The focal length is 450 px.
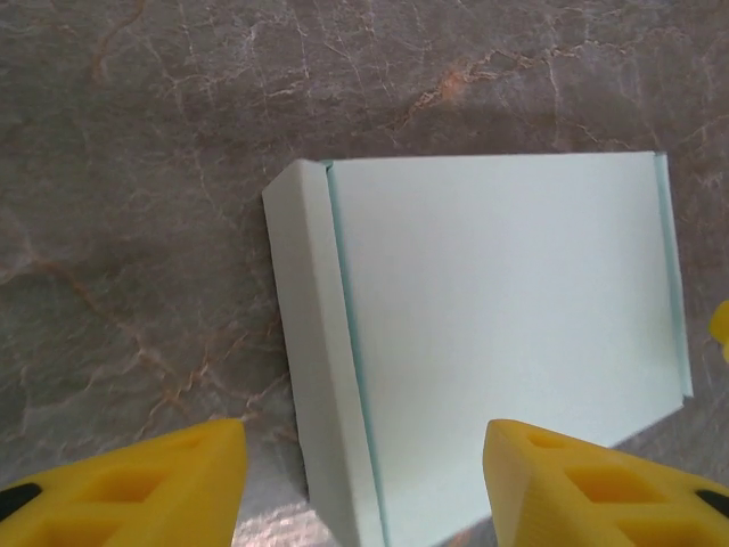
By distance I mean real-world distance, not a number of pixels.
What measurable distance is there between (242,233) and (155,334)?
38mm

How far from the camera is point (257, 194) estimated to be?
140mm

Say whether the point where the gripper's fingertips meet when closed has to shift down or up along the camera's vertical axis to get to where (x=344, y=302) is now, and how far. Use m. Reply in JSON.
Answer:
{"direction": "up", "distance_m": 0.028}

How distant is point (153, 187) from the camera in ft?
0.411

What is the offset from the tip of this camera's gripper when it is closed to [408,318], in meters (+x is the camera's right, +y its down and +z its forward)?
(0.012, -0.023, 0.023)

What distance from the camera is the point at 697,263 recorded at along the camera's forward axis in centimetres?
26.4

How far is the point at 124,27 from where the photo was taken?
123 millimetres

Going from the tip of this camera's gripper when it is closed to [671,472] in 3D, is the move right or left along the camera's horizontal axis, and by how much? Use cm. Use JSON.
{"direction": "right", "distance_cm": 4.7}

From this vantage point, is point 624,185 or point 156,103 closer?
point 156,103

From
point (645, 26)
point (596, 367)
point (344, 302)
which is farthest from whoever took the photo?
point (645, 26)

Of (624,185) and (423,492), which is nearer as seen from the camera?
(423,492)

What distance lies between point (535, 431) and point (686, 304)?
23.5 centimetres

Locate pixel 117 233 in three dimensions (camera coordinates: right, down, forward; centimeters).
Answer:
(-6.6, -1.1, 12.1)

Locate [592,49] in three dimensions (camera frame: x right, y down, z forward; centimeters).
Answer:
(11.7, -11.3, 22.3)

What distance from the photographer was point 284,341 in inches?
5.60

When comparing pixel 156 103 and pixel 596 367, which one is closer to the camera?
pixel 156 103

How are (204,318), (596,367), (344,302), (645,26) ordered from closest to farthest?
1. (344,302)
2. (204,318)
3. (596,367)
4. (645,26)

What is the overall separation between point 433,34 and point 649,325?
5.50 inches

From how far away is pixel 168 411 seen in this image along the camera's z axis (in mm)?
126

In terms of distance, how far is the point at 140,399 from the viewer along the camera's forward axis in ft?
0.402

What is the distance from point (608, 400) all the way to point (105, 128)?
0.180m

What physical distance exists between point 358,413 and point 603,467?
0.055m

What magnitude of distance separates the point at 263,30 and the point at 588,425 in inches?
6.60

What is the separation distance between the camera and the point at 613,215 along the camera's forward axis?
0.161 metres

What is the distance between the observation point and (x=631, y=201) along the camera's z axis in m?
0.166

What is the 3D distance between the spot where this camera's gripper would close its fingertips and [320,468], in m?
0.041

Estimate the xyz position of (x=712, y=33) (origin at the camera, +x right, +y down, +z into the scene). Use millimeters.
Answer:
(222, -151, 280)
